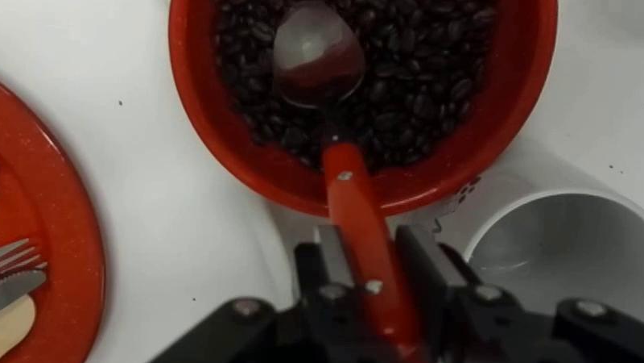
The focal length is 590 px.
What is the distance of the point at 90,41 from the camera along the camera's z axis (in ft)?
1.02

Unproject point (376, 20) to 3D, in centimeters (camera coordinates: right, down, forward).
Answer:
(2.5, -7.6, 28.5)

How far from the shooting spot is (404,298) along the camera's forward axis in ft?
0.50

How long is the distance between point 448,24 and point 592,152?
0.11m

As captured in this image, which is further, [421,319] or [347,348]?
[421,319]

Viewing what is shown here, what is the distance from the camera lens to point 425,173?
0.928 ft

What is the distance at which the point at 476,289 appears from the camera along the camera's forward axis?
0.13 metres

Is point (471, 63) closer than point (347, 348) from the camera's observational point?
No

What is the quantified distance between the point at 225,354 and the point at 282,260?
0.727ft

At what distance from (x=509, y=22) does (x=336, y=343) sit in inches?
8.27

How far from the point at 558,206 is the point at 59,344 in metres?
0.29

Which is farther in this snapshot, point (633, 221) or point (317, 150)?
point (317, 150)

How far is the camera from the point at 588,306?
12.7cm

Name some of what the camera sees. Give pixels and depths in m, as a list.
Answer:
- red plate (59, 207): 0.321 m
- red bowl (522, 61): 0.266 m
- wooden spoon (7, 328): 0.346 m

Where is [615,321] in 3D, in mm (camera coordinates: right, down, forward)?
(58, 28, 123)

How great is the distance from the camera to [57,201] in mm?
320

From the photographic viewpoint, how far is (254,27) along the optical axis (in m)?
0.28

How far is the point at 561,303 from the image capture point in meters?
0.13
